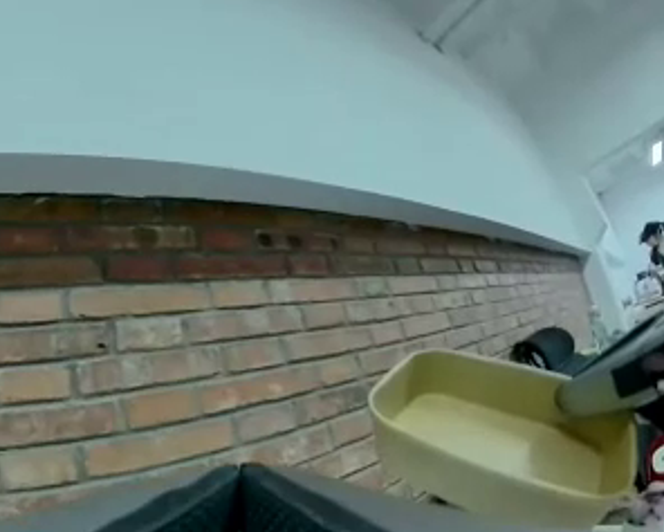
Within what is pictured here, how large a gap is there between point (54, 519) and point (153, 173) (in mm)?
510

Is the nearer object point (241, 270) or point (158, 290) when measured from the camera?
point (158, 290)

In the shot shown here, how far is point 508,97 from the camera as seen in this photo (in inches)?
125.94

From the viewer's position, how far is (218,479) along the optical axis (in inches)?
3.39

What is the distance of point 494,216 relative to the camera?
1235 mm

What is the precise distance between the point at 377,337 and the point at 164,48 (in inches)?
30.12

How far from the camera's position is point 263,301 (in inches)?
24.47

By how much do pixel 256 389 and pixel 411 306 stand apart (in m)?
0.510

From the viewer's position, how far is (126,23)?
21.02 inches

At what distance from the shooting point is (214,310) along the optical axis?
548 mm

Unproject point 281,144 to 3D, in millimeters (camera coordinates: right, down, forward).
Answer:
(-89, -233, 635)

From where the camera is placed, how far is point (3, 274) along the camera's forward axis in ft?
1.126

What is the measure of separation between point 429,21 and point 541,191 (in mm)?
1235

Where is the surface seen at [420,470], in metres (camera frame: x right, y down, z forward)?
(0.057, 0.115, 0.181)

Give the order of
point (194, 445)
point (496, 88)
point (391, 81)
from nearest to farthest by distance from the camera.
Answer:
point (194, 445), point (391, 81), point (496, 88)

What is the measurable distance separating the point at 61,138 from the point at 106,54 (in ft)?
0.756

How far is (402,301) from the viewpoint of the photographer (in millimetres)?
896

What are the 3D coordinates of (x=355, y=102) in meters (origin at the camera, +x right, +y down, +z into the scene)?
(0.079, -0.453, 0.929)

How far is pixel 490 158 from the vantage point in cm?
156.8

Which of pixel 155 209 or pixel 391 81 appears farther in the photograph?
pixel 391 81

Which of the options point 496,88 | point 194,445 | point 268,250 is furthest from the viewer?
point 496,88

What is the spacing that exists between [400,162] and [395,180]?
0.097m

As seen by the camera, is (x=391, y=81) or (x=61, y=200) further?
(x=391, y=81)
